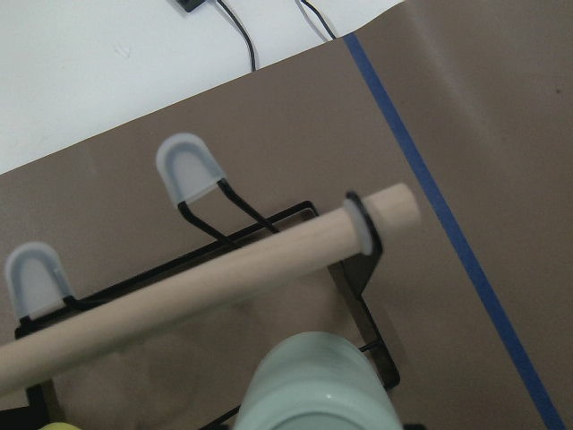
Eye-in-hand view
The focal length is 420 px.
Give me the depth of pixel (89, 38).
It's 47.1 cm away.
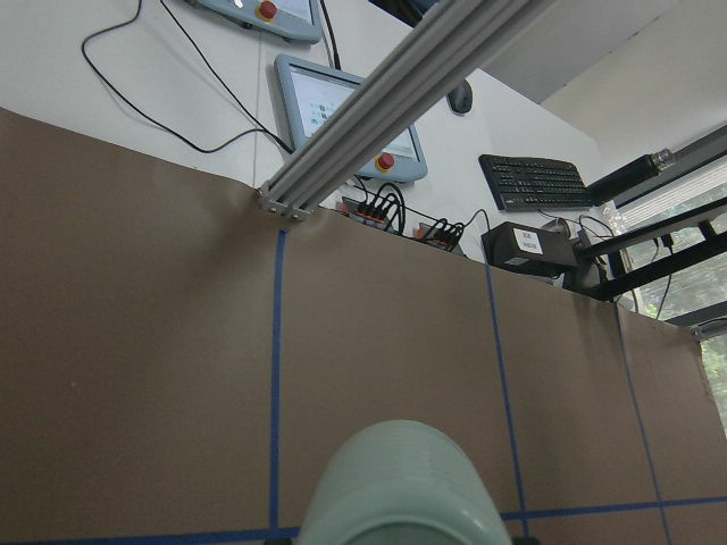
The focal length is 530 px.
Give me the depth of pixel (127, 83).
It's 71.9 cm away.
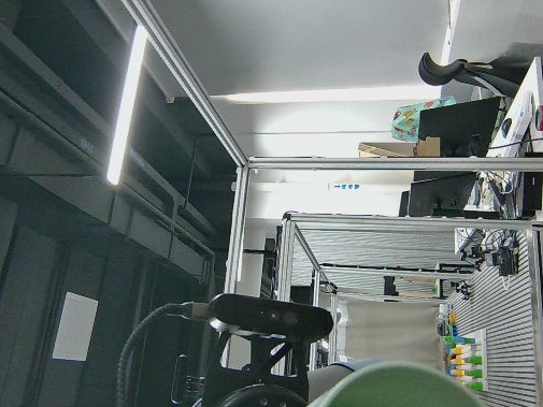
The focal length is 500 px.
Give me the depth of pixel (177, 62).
It's 105.6 cm away.
